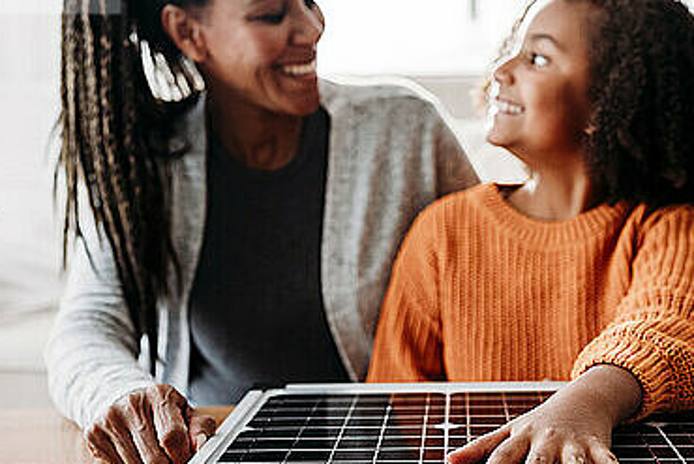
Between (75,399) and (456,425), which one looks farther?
(75,399)

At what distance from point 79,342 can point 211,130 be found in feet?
1.19

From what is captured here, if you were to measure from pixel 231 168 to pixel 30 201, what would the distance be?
33.2 inches

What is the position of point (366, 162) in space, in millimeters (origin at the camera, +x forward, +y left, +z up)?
(1422, -24, 84)

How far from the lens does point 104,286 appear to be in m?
1.29

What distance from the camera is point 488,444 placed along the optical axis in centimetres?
72

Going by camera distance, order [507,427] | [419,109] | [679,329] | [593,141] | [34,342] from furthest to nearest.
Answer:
[34,342] > [419,109] > [593,141] > [679,329] > [507,427]

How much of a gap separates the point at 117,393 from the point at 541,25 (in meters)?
0.63

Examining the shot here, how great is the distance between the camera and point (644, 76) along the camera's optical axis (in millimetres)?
1230

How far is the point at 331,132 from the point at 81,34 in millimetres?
312

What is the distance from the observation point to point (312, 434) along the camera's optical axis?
0.82 metres

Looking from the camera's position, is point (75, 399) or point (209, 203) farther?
point (209, 203)

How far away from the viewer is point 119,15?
1.38m

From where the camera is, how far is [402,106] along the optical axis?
147 cm

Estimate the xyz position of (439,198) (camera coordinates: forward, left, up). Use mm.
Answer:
(1441, -114, 41)

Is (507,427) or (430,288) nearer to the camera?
(507,427)

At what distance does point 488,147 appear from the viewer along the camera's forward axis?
1.90 m

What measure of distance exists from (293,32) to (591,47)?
36cm

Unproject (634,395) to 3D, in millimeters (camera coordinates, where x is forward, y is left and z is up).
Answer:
(807, -200, -113)

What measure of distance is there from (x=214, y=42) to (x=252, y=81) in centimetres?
6

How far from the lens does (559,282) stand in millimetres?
1197

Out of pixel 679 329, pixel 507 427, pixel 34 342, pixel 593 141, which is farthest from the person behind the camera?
pixel 34 342

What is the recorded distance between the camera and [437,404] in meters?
0.91
